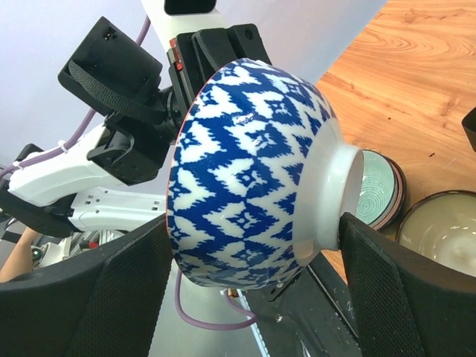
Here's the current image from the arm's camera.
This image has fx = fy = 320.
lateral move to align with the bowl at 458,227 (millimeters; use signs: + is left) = -217
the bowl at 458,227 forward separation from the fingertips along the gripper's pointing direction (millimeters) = 107
